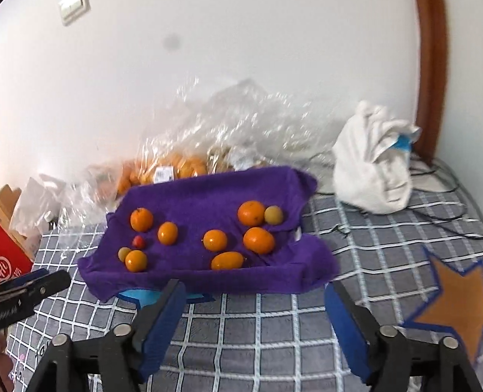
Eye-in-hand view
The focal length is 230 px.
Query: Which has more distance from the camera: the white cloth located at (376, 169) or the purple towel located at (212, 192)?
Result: the purple towel
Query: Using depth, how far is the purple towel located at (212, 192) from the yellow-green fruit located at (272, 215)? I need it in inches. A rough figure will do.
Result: 6 inches
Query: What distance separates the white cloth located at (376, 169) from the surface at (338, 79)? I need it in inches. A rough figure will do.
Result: 11 inches
